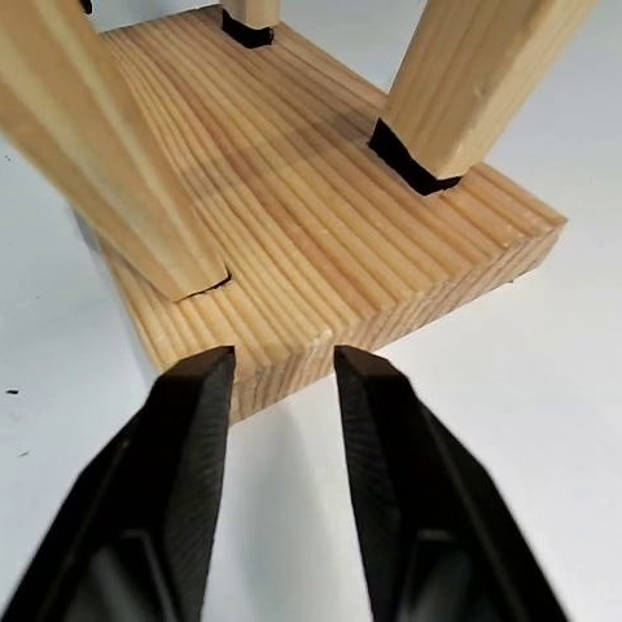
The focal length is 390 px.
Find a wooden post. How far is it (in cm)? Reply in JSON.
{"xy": [27, 58], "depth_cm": 6.2}
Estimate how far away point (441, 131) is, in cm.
13.0
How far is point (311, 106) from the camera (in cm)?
17.9
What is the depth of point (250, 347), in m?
0.116
